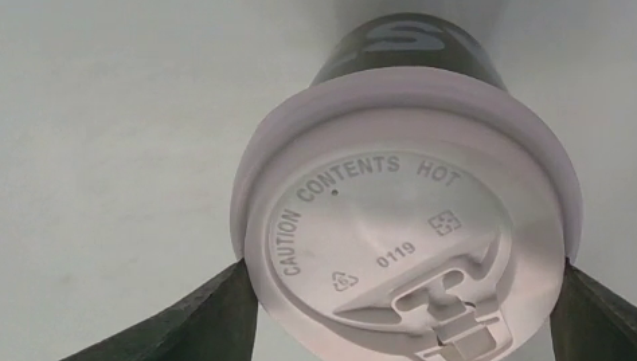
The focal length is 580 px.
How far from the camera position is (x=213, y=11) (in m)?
0.235

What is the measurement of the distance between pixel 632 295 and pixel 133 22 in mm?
272

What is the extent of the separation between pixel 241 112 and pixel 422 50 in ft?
0.327

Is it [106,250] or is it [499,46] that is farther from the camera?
[106,250]

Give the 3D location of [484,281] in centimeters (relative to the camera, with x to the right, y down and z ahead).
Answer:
(4.1, 2.5, 13.8)

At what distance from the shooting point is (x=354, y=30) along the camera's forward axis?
232mm

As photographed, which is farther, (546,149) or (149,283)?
(149,283)

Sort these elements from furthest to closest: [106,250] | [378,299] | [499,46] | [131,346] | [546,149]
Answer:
1. [106,250]
2. [499,46]
3. [378,299]
4. [546,149]
5. [131,346]

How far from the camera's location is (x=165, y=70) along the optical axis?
9.78 inches

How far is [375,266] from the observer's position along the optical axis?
0.141 m

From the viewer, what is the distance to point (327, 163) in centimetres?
12.7

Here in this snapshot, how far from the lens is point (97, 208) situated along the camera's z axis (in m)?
0.283

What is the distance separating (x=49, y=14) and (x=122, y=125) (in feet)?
0.161

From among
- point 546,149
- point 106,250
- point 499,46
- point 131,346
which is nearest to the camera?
point 131,346

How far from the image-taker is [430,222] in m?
0.132

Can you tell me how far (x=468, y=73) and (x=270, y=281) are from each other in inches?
3.29

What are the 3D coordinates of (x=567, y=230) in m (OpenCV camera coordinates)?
(0.060, 0.012, 0.131)

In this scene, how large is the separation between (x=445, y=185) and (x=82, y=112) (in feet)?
0.609

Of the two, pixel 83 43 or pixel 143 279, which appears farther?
pixel 143 279

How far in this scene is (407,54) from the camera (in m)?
0.170

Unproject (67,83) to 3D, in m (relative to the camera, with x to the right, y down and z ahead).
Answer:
(-0.099, -0.039, 0.255)

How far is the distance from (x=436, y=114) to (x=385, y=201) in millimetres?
23

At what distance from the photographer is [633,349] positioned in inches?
3.37
